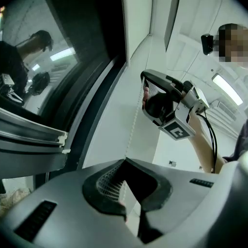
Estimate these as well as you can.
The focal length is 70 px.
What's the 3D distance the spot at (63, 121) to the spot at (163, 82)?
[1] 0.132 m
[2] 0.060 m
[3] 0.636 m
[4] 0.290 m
[4]
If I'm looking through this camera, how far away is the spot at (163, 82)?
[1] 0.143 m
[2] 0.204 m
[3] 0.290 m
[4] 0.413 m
[1]
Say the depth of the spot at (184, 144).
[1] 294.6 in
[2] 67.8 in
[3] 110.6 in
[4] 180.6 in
[2]
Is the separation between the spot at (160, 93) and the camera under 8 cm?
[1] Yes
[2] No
[2]
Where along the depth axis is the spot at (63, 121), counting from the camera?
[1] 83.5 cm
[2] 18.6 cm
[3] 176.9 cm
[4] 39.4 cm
[2]
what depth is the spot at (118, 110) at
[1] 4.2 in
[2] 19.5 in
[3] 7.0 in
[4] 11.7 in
[4]
